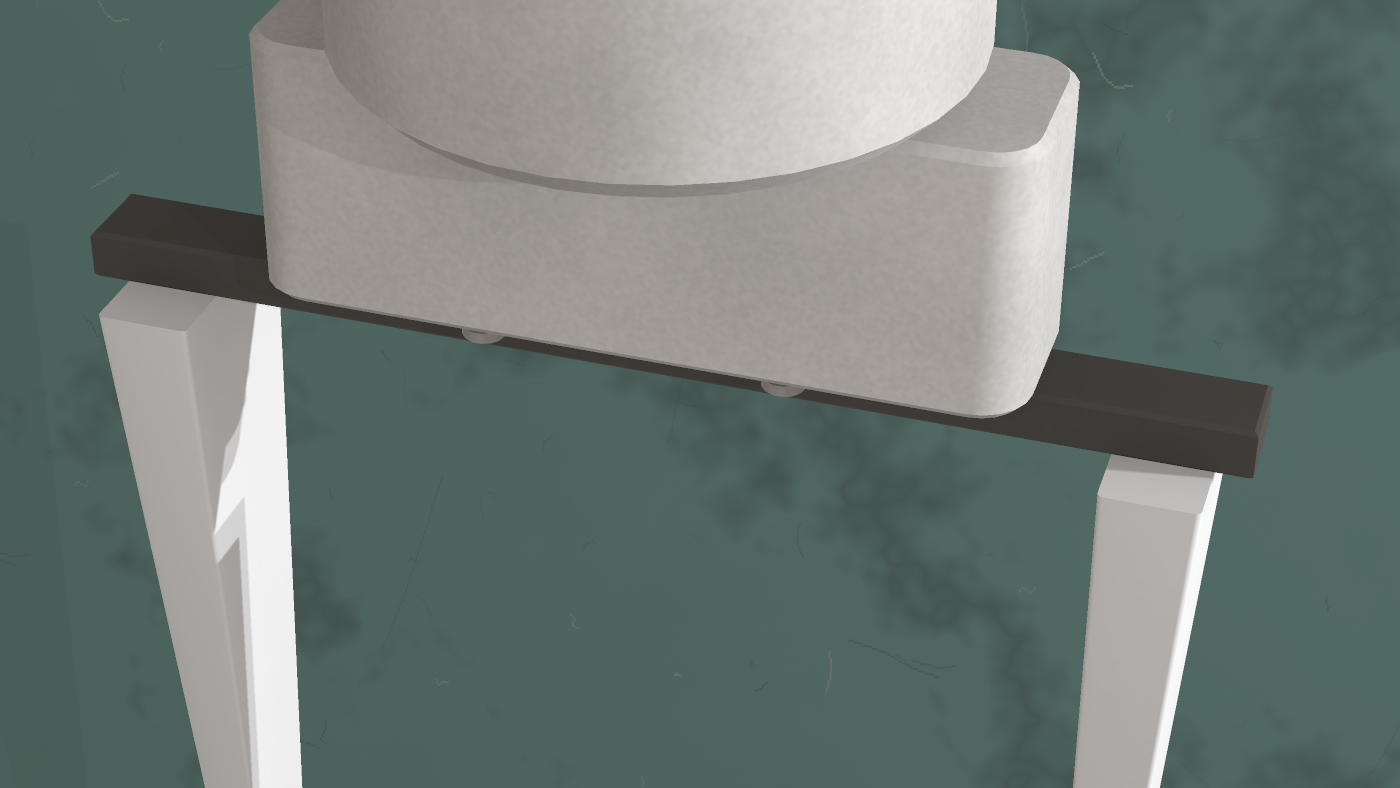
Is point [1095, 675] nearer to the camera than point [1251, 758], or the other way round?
Point [1095, 675]
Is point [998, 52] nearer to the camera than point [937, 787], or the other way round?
Point [998, 52]
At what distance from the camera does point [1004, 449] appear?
777 mm
